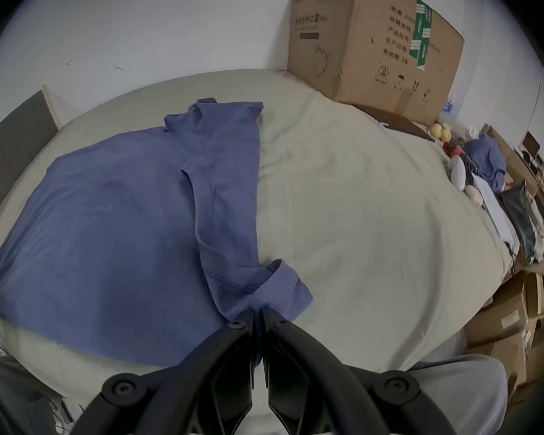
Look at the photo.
Prompt: Depth reading at the spot at (164, 139) in centimetres? No need to be exact.
Response: Somewhere near 26 cm.

Prompt: Guess how far the spot at (195, 312) is from the lens. (Unit: centimetres) No need to be exact.
Response: Estimated at 13 cm.

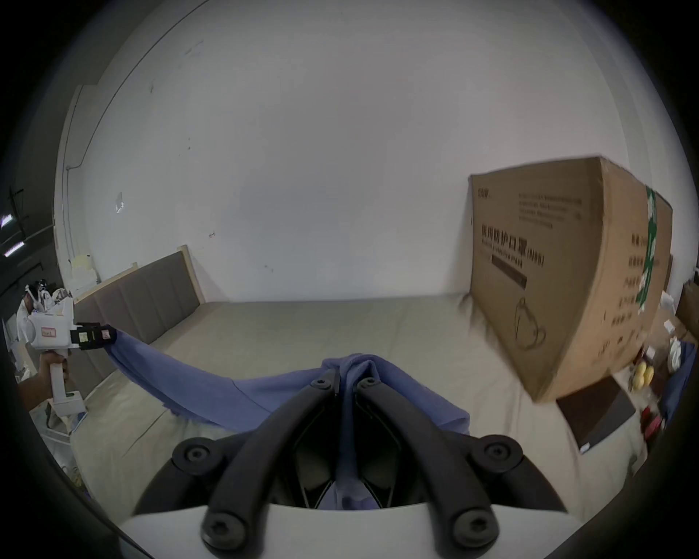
Prompt: Depth reading at the spot at (311, 232) in centimetres? No need to be exact.
Response: Somewhere near 87 cm.

Prompt: Guess how far the spot at (269, 375) is from the lens. (Unit: centimetres) No need to be exact.
Response: Estimated at 51 cm.

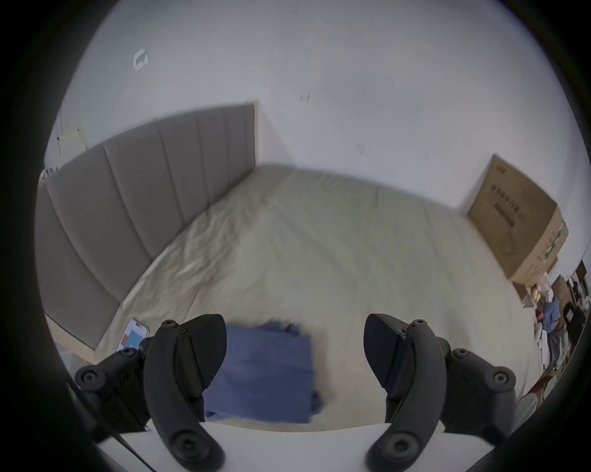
Prompt: Depth reading at the spot at (387, 175) in centimetres? No need to be exact.
Response: Somewhere near 89 cm.

Prompt: Guess how far the spot at (354, 352) is from the lens. (Unit: centimetres) No need to be exact.
Response: Estimated at 29 cm.

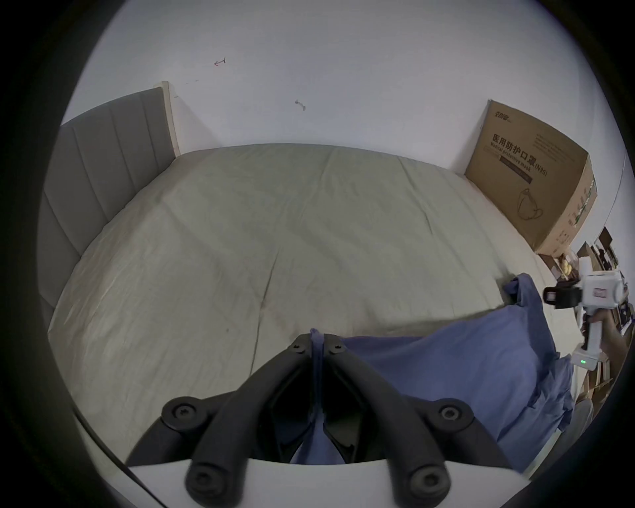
Prompt: Depth reading at the spot at (374, 378) in centimetres? No need to be exact.
Response: Somewhere near 6 cm.

Prompt: Guess how far the spot at (251, 177) is from the lens. (Unit: centimetres) No need to be exact.
Response: Estimated at 45 cm.

